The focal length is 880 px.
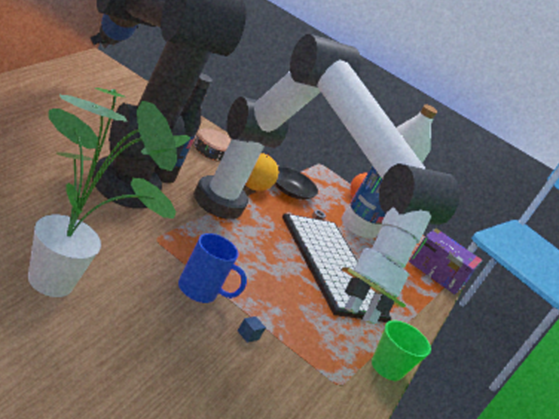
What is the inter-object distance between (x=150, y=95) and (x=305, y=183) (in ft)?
1.85

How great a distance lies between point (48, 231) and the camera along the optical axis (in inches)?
51.22

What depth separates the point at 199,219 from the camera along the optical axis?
170.7cm

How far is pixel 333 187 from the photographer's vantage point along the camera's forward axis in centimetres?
208.6

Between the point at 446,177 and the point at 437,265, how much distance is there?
22.20 inches

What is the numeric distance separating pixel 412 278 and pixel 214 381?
68.0 cm

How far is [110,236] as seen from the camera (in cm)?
152.7

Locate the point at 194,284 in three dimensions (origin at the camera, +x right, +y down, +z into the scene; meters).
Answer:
(-0.144, 0.127, 1.469)

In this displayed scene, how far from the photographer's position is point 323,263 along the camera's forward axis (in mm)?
1742

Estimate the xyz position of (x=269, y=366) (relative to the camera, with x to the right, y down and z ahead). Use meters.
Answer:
(-0.016, 0.257, 1.429)

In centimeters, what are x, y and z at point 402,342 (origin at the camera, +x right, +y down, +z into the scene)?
(21.9, 23.9, 158.7)

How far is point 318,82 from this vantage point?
1496 mm

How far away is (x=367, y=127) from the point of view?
4.665 ft

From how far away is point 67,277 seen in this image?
130.4 centimetres

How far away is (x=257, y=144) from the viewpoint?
1.69m
